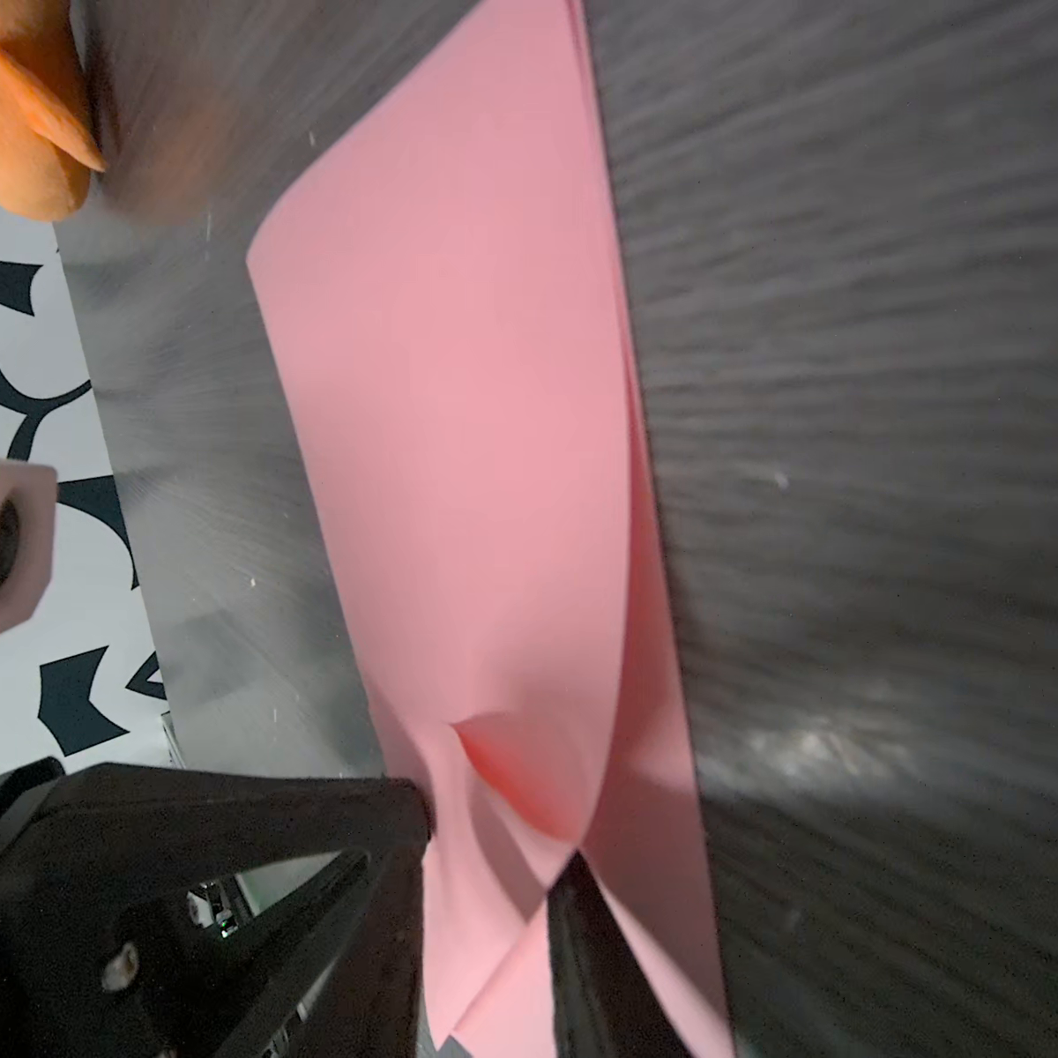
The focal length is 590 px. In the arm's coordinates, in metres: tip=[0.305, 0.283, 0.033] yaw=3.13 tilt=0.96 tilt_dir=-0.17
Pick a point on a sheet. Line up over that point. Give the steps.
Sheet: at (481, 413)
Where the gripper would land: (549, 829)
Offset right in the image: about -0.014 m
Offset up in the image: about 0.066 m
Image right, in the arm's axes = (cos(yaw), sin(yaw)) = (cos(3.13), sin(3.13)) = (-1.000, 0.012)
Image up, in the arm's axes = (-sin(yaw), cos(yaw)) = (-0.012, -1.000)
Move = offset right * image right + offset up * image up = -0.014 * (-1.000, 0.012) + 0.066 * (-0.012, -1.000) = (0.013, -0.066) m
Target = tip + move = (0.305, 0.283) + (0.013, -0.066) = (0.318, 0.217) m
Length of the move = sqrt(0.013^2 + (-0.066)^2) = 0.067 m
Already lined up (within 0.02 m)? 0.067 >= 0.02, so no
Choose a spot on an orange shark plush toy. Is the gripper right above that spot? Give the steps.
Orange shark plush toy: at (34, 128)
Where the gripper would land: (549, 829)
Offset right in the image: about -0.281 m
Offset up in the image: about 0.148 m
Image right, in the arm's axes = (cos(yaw), sin(yaw)) = (cos(3.13), sin(3.13)) = (-1.000, 0.012)
Image up, in the arm's axes = (-sin(yaw), cos(yaw)) = (-0.012, -1.000)
Move = offset right * image right + offset up * image up = -0.281 * (-1.000, 0.012) + 0.148 * (-0.012, -1.000) = (0.279, -0.151) m
Target = tip + move = (0.305, 0.283) + (0.279, -0.151) = (0.584, 0.132) m
Length of the move = sqrt(0.279^2 + (-0.151)^2) = 0.317 m
Lined up (within 0.02 m)? 0.317 >= 0.02, so no
